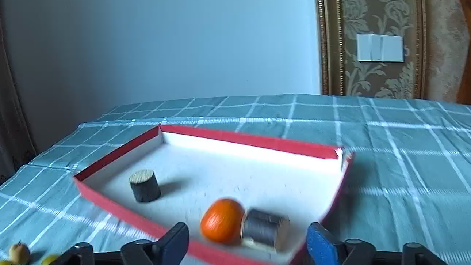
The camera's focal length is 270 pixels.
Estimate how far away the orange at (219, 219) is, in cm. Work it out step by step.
Physical span ≈ 3.6 cm
Edges: (203, 215), (240, 225)
Span in the image = √((240 − 203)² + (225 − 215)²) = 38 px
Distance from the camera = focal length × physical span ÷ span in the image = 270 × 3.6 ÷ 38 = 25.6 cm
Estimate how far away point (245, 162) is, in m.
0.38
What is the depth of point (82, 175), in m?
0.34
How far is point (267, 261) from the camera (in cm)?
22.6
